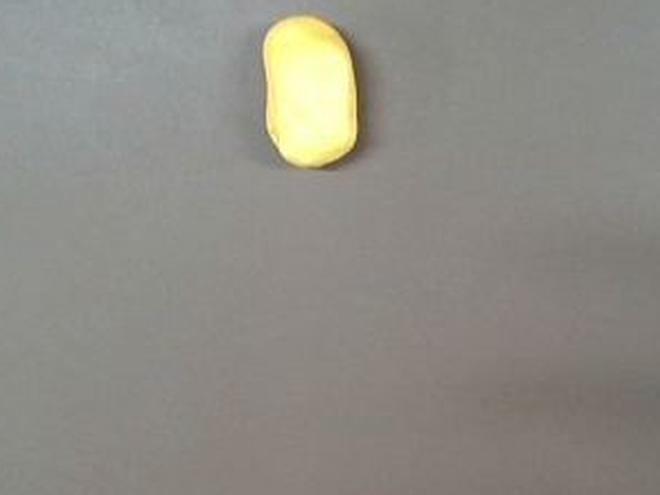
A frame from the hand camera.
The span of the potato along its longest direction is 3.6 in.
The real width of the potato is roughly 2.3 in.
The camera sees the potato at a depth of 20.6 in.
